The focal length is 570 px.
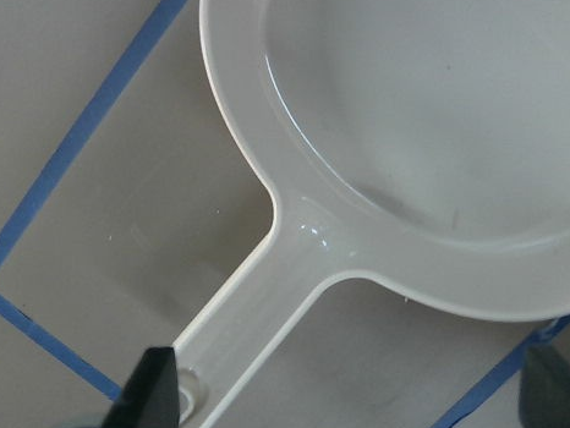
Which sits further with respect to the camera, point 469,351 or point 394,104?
point 469,351

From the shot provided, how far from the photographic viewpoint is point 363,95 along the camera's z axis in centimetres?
27.5

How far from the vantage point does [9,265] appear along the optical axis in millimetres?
329

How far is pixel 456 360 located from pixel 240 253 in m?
0.13

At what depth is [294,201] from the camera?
25.8 cm

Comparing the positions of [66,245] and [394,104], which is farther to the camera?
[66,245]

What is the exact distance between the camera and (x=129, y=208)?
1.031 feet

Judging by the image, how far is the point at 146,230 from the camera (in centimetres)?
31.5

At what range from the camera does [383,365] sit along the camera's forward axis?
0.31 meters

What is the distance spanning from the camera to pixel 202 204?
0.31m

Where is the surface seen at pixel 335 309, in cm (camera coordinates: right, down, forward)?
(2.8, 5.2, 30.9)

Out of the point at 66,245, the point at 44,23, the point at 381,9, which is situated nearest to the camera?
the point at 381,9

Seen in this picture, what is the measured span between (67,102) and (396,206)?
18.0 cm

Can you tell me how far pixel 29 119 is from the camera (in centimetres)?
31.3

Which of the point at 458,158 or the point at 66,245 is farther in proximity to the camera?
the point at 66,245

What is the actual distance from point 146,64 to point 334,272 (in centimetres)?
14.6

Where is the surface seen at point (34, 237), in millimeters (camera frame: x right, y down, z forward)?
(-139, 13, 324)

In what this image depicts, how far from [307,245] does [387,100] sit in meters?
0.08

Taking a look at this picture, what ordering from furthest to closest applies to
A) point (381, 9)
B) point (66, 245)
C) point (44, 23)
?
point (66, 245) → point (44, 23) → point (381, 9)

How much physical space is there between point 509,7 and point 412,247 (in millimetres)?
120

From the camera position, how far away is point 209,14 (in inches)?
9.78

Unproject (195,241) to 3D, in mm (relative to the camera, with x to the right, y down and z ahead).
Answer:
(-49, 15, 312)

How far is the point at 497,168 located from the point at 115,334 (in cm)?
22.6
